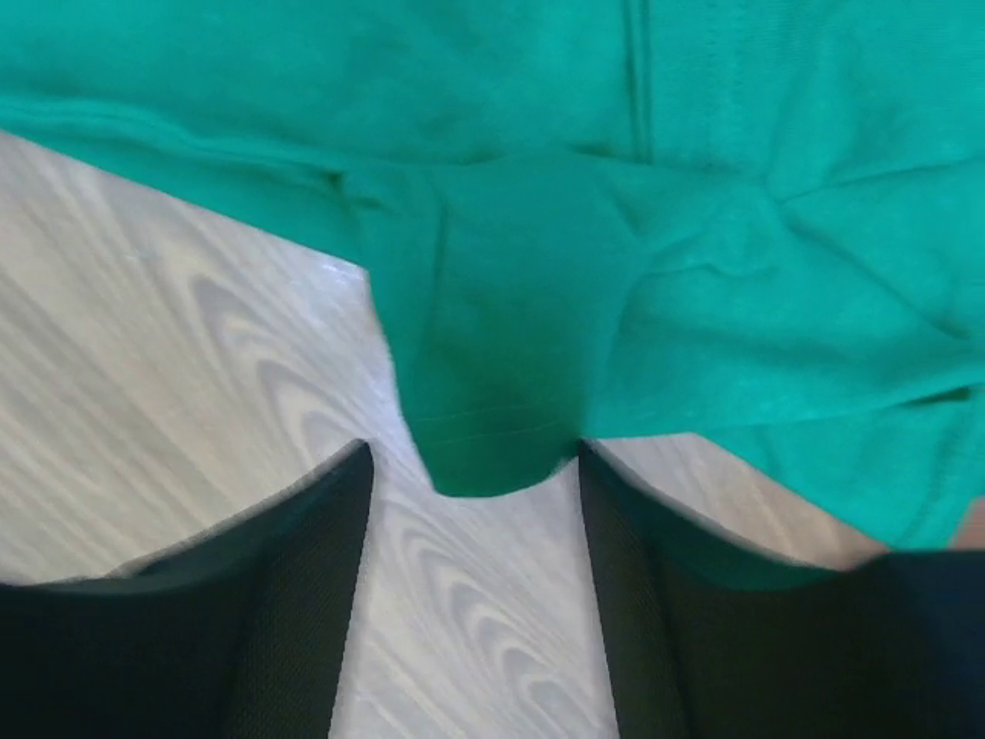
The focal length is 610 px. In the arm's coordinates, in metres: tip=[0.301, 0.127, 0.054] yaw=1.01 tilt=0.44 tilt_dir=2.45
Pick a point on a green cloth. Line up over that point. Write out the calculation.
Green cloth: at (631, 216)
Spot straight below the gripper: (471, 434)
Error right in the picture ≈ 0.041 m
Error up in the picture ≈ 0.052 m
Picture right, in the arm's axes = (cos(yaw), sin(yaw)) = (cos(1.01), sin(1.01)) = (0.532, 0.847)
Picture up, in the arm's axes = (-sin(yaw), cos(yaw)) = (-0.847, 0.532)
Move = error right × picture right + error up × picture up = 0.041 × (0.532, 0.847) + 0.052 × (-0.847, 0.532) = (-0.022, 0.062) m
Goal = tip + move = (0.301, 0.127) + (-0.022, 0.062) = (0.279, 0.189) m
Distance to move = √((-0.022)² + 0.062²) = 0.066 m
Lined up already (within 0.02 m)? 0.066 ≥ 0.02, so no
